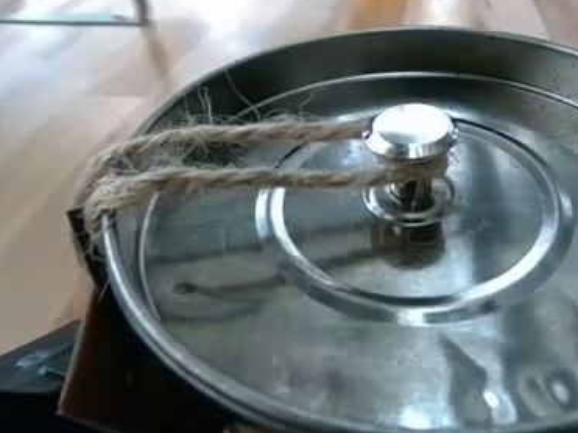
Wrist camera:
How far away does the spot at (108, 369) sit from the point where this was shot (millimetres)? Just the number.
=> 69
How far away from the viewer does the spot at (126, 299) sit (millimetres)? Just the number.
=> 70
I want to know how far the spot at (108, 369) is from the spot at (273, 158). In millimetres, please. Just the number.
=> 62
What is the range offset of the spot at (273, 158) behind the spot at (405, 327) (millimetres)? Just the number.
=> 37
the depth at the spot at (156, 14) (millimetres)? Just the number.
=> 418
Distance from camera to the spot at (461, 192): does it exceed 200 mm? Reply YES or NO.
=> NO
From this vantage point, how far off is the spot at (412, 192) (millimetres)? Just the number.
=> 95
